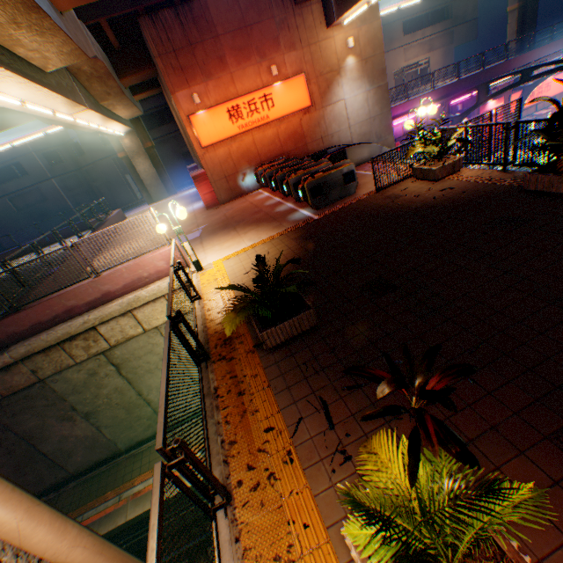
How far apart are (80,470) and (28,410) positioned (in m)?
3.65

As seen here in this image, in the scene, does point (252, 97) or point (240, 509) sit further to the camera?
point (252, 97)

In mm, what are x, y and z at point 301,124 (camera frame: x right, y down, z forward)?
(1157, -9178, 16453)

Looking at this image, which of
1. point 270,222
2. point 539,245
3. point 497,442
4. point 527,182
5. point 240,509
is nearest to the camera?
point 497,442

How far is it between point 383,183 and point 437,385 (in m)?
10.2

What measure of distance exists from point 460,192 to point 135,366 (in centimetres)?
1203

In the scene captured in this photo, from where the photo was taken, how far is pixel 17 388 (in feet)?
30.4

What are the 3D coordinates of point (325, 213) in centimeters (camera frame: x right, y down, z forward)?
(155, -238, 984)

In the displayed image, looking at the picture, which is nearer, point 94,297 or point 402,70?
point 94,297

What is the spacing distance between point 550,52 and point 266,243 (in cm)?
3380

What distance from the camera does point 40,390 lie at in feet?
31.4

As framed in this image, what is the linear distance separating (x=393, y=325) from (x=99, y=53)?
1687cm

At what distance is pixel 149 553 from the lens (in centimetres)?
197

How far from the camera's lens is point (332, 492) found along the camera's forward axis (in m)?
2.92

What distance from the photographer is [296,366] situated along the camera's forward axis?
14.8 feet

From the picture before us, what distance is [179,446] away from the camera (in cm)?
260

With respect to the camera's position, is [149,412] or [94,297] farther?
[149,412]

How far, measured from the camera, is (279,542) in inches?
107

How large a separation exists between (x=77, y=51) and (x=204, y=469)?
11.8m

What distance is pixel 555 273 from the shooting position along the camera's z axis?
4379mm

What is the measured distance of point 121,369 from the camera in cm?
1020

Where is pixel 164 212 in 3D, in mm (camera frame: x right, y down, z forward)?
(-8831, -5232, 21328)

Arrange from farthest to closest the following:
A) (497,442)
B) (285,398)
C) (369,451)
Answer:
(285,398) > (497,442) > (369,451)
